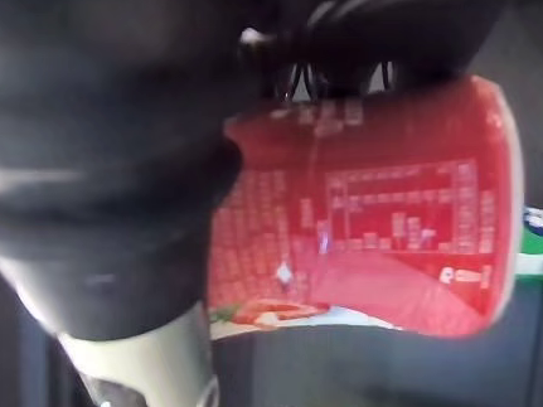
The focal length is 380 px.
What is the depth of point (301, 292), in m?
0.086
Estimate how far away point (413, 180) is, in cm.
7.7
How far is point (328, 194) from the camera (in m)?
0.081
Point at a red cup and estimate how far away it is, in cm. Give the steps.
Pixel: (377, 219)
Endpoints: (361, 311), (376, 95)
Size in the image = sqrt((376 - 361)**2 + (311 - 95)**2) = 217 px
Physical size ~ 4.8 cm
Distance from the camera = focal length * physical size / size in the image = 380 * 4.8 / 217 = 8.4 cm
